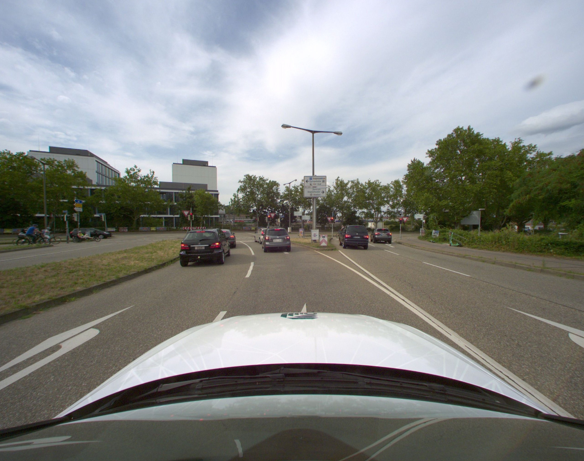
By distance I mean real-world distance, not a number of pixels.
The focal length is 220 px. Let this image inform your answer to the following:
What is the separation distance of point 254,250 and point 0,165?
46.8m

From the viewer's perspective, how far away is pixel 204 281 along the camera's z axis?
6.82m

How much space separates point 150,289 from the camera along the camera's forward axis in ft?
20.1

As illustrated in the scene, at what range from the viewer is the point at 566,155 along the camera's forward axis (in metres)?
8.37

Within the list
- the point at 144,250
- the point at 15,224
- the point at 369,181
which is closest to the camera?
the point at 144,250

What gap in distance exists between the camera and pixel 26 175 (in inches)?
1482

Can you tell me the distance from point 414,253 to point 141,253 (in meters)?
15.9

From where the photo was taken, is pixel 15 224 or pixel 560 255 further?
pixel 15 224

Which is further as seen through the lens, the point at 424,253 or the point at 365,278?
the point at 424,253

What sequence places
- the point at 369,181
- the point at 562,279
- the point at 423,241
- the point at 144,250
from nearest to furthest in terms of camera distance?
the point at 562,279 < the point at 144,250 < the point at 423,241 < the point at 369,181

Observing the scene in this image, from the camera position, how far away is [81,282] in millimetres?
6222

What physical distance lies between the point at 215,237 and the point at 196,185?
66.3 m

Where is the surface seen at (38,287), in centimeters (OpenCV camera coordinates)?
(-618, 137, 554)

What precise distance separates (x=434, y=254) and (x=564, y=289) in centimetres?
813

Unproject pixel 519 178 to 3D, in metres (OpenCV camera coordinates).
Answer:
(11.39, -2.59, 10.89)

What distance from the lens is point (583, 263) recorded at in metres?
8.69

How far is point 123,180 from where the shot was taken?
140 feet

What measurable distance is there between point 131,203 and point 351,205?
1974 inches

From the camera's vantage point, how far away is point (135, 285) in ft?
21.6

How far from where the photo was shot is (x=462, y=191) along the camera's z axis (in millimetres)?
39626

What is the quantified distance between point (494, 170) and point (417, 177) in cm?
1172

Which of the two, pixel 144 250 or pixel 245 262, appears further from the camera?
pixel 144 250

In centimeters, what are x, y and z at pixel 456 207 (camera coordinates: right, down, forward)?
(3295, -455, 4387)
